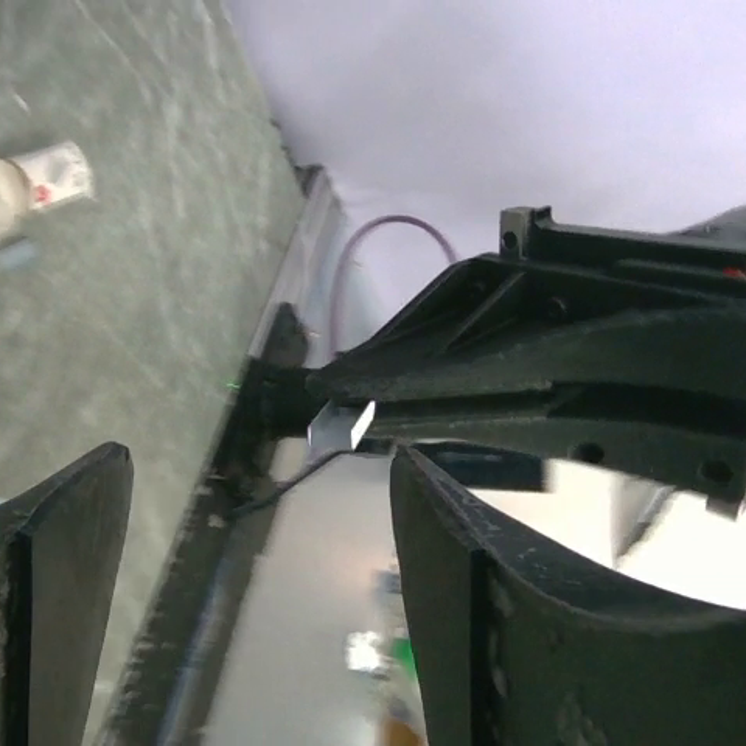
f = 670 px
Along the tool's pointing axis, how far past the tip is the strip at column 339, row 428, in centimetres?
3.1 centimetres.
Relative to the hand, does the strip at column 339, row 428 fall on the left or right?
Right.
